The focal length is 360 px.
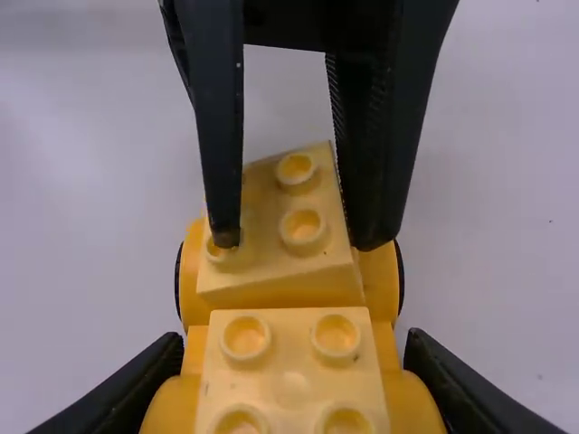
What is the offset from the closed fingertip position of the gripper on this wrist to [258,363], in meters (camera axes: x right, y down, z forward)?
(-0.006, -0.010, -0.033)

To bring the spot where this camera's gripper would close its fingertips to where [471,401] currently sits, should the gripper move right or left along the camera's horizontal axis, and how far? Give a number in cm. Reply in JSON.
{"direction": "right", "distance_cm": 3.0}

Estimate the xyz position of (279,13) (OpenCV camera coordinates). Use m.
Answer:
(-0.004, -0.063, 0.106)

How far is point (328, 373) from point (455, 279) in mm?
80

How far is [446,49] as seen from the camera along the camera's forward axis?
25.1 cm

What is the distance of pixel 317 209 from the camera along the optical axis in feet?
0.253

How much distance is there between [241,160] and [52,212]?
128 millimetres

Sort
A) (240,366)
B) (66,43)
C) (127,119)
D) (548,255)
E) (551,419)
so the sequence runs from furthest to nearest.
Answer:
1. (66,43)
2. (127,119)
3. (548,255)
4. (551,419)
5. (240,366)

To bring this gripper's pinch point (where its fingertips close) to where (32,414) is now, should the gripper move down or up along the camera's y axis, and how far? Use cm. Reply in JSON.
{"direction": "down", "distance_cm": 1.8}

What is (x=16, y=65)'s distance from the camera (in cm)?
24.8

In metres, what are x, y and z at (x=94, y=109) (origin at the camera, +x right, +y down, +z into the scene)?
(-0.114, -0.065, 0.205)

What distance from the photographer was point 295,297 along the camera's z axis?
7.3 centimetres

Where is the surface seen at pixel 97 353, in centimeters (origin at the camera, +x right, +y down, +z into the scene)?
(-5.9, 4.0, 10.8)

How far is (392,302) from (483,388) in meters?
0.028

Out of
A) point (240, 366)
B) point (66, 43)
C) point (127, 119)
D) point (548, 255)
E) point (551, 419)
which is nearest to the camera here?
point (240, 366)

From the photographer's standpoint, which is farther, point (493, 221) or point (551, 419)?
point (493, 221)

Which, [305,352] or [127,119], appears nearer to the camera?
[305,352]

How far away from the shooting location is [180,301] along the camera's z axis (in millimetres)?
88

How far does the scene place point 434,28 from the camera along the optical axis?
0.199 feet

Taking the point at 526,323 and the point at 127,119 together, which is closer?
the point at 526,323

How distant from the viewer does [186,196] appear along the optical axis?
154 millimetres

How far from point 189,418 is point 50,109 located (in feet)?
0.700

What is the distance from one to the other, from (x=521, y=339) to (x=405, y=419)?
6.8 centimetres

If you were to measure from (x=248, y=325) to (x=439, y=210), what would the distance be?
0.350ft

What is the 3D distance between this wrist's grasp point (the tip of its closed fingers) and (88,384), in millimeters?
61

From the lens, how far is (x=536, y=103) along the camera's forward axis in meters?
0.200

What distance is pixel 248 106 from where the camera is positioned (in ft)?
0.666
